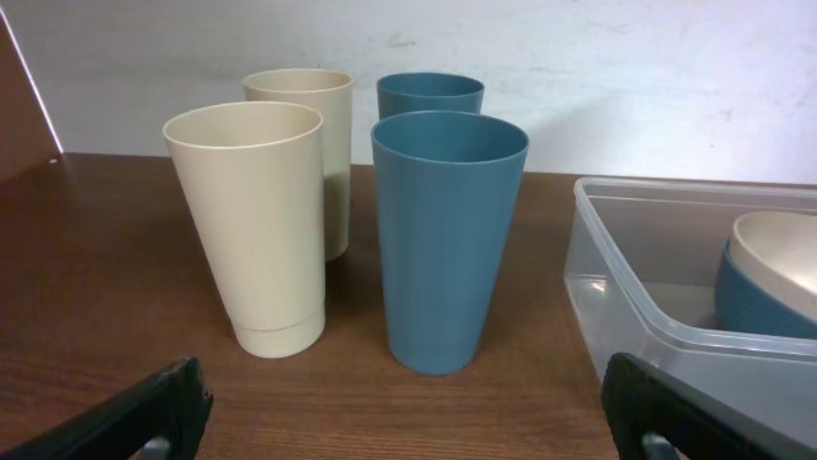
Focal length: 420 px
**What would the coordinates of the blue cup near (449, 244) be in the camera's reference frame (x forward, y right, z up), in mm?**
[228, 22, -8]

